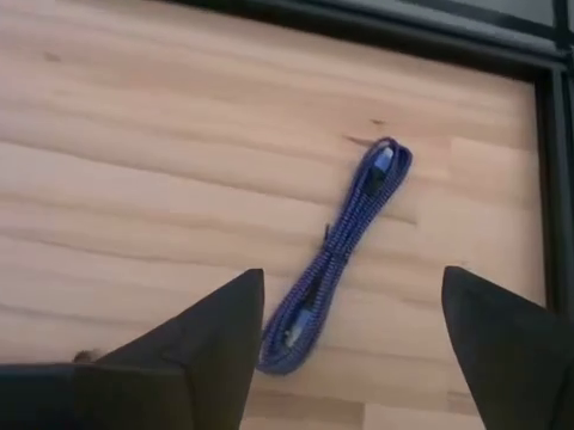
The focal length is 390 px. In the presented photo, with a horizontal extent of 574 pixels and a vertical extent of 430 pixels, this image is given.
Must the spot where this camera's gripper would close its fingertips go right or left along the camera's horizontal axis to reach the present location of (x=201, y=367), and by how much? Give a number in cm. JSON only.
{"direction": "left", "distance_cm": 3.3}

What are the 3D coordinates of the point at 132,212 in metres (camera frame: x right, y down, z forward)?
(-0.092, -0.002, 0.242)

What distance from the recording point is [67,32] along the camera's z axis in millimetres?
275

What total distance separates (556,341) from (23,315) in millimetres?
247

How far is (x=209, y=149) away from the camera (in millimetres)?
258

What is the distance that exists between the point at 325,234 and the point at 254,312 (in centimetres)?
15.9

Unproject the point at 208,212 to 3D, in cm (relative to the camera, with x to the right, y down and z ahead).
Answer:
(-4.8, -0.2, 24.6)

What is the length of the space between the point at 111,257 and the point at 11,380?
21.0 cm

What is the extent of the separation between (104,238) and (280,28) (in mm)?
193

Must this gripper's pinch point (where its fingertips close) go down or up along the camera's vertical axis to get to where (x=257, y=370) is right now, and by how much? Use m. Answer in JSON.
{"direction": "down", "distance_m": 0.069}

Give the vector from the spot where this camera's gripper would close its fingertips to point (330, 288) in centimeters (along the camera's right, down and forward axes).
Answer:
(0.7, 2.5, 12.4)

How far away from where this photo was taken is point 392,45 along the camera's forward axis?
0.960ft

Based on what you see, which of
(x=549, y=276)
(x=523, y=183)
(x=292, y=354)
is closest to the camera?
(x=292, y=354)

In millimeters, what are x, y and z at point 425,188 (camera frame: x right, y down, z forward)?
(96, -19, 263)

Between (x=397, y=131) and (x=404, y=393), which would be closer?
(x=404, y=393)

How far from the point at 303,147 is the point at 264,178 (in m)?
0.035

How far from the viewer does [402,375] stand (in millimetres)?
225

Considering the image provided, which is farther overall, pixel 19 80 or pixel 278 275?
pixel 19 80

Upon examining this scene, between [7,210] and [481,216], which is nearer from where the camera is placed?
[7,210]

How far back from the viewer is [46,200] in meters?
0.240

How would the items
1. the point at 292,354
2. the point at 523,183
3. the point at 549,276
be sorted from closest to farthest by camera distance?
the point at 292,354
the point at 549,276
the point at 523,183

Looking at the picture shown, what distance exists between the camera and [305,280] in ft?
0.770

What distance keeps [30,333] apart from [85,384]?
0.726ft

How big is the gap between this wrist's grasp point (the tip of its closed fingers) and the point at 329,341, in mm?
133

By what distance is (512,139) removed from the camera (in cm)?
28.1

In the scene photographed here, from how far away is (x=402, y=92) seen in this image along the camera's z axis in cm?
28.5

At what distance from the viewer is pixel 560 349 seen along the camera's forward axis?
2.36 inches
